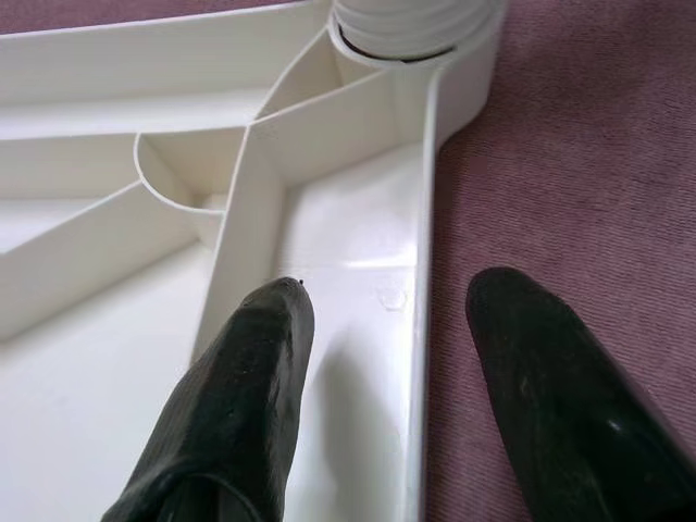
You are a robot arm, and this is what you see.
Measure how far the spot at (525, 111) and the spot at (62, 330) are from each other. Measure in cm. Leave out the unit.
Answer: 18.6
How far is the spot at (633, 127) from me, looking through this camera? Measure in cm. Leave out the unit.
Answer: 14.5
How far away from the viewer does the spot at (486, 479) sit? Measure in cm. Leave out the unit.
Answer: 10.6
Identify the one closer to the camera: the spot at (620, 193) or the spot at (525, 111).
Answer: spot at (620, 193)
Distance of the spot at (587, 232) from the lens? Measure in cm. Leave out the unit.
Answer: 13.1
